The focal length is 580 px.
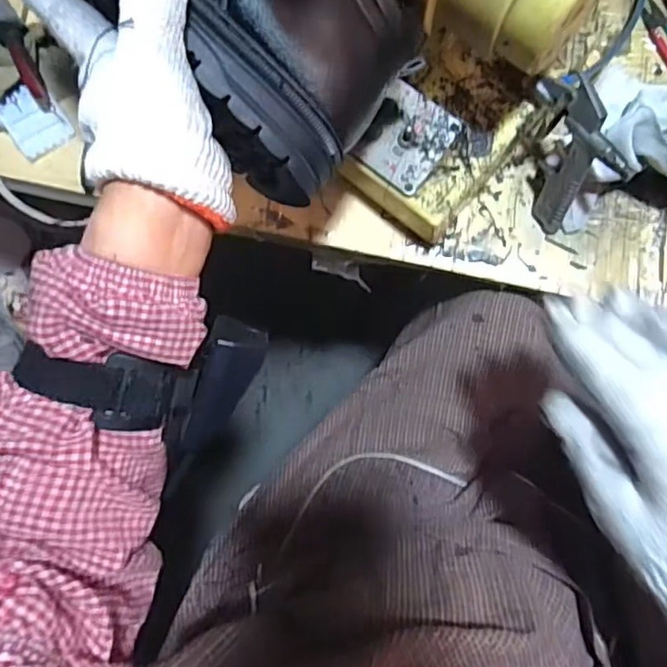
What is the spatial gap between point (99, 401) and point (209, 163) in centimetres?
11.8

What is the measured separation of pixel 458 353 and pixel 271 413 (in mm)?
538

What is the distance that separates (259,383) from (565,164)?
656 mm

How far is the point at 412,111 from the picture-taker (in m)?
0.410

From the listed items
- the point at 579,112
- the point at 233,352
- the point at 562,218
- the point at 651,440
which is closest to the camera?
the point at 651,440

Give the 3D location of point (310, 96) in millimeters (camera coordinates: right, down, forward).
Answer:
(-12, -126, 297)

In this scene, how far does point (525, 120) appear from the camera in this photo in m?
0.424

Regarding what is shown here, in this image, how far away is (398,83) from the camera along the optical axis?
41.1 centimetres

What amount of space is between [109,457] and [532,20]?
32.0cm

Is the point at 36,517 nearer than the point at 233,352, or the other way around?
the point at 36,517

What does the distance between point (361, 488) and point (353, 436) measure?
0.137ft

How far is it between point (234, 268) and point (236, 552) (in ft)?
1.891

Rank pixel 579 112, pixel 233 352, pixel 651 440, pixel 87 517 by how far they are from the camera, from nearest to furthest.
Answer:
pixel 651 440, pixel 87 517, pixel 233 352, pixel 579 112

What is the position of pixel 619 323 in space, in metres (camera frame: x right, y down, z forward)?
(0.148, -0.005, 0.287)

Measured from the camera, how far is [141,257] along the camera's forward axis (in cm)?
26.4

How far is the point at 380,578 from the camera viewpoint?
1.178ft

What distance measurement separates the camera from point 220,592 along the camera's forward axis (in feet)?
1.429

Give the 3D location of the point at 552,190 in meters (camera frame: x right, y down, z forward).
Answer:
(0.176, -0.115, 0.440)

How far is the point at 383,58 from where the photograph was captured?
31.9 cm

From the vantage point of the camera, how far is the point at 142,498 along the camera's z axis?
11.65 inches

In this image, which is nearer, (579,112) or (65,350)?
(65,350)

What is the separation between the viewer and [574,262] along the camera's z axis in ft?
1.511
